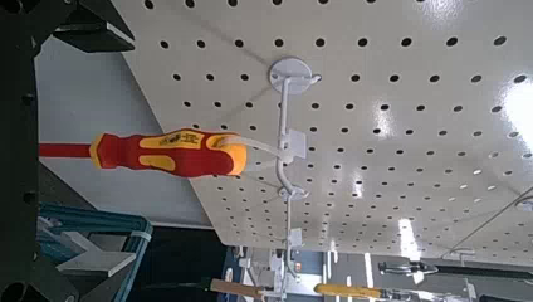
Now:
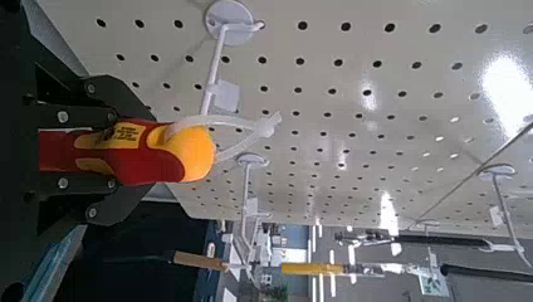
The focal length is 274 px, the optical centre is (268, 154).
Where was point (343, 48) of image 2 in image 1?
[392, 96]
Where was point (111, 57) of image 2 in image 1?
[179, 104]
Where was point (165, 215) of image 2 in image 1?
[184, 240]
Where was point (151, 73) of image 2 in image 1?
[212, 117]
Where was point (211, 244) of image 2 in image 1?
[230, 269]
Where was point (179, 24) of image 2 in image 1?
[245, 77]
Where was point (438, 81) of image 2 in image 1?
[477, 121]
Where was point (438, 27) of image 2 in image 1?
[479, 77]
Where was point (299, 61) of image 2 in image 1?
[349, 106]
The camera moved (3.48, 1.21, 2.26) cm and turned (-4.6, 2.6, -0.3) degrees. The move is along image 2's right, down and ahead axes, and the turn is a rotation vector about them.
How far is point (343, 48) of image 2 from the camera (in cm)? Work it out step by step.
Same point in image 1: (392, 96)
Lens distortion: small
Corrected for the turn = (392, 96) rotated by (4.6, -2.6, 0.3) degrees = (380, 75)
Shift in x = 380 - 343 = 37 px
Pixels from centre = 380 - 268 = 112 px
Depth = (focal length × move right - pixels from centre × move ahead) / shift = (274 × 3.48 - 112 × 2.26) / 37 = (953.52 - 253.12) / 37 = 700.4 / 37 = 18.9 cm
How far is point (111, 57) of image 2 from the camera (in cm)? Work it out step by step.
Same point in image 1: (179, 104)
Lens distortion: small
Corrected for the turn = (179, 104) rotated by (4.6, -2.6, 0.3) degrees = (164, 79)
Shift in x = 164 - 111 = 53 px
Pixels from centre = 164 - 268 = -104 px
Depth = (focal length × move right - pixels from centre × move ahead) / shift = (274 × 3.48 - (-104) × 2.26) / 53 = (953.52 - (-235.04)) / 53 = 1188.56 / 53 = 22.4 cm
